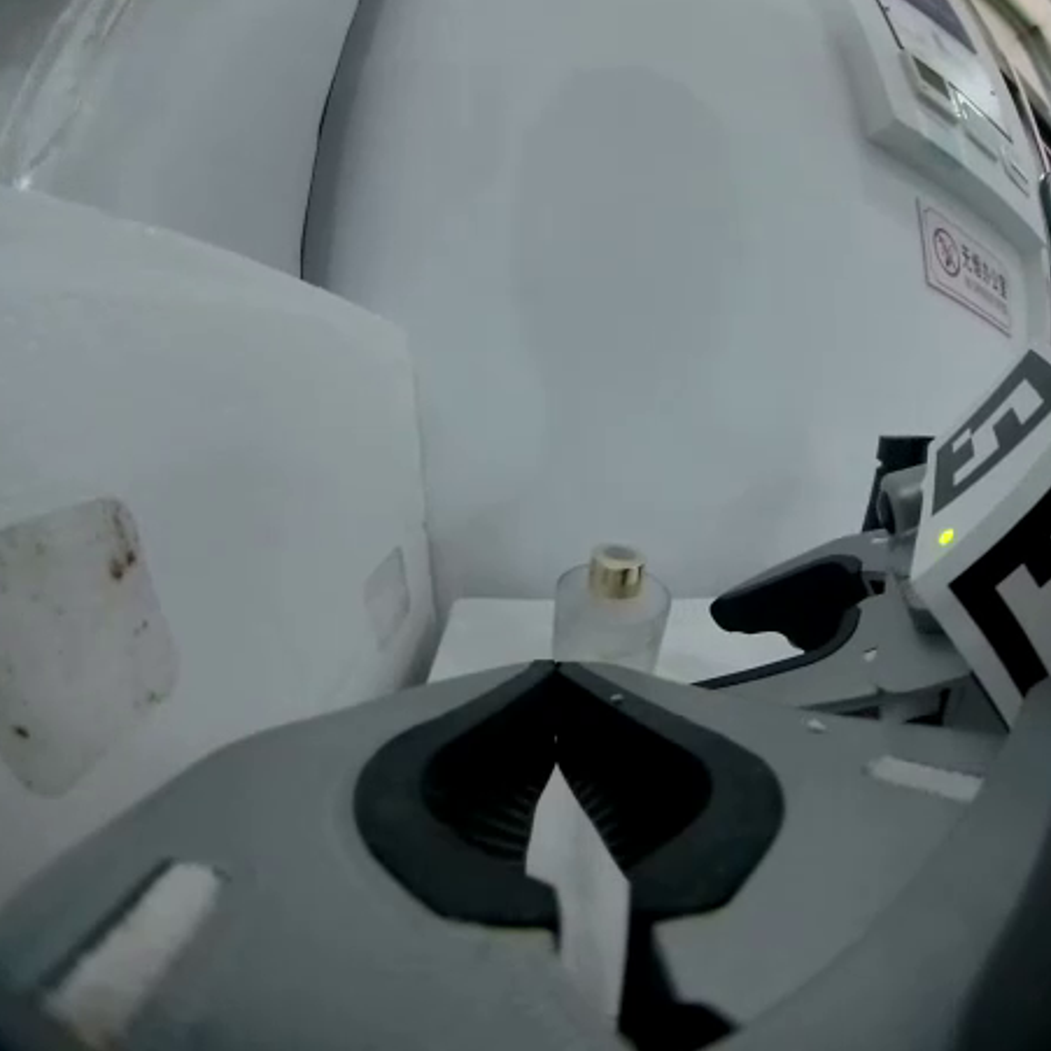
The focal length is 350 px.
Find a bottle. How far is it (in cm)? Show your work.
Pixel: (611, 611)
Edges: (556, 599), (667, 612)
Size in the image = √((667 - 556)² + (612 - 599)²) = 112 px
Physical size ≈ 6.2 cm
Depth = focal length × physical size / size in the image = 350 × 6.2 / 112 = 19.4 cm
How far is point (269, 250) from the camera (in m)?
0.15
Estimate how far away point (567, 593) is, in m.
0.20
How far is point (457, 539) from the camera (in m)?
0.29
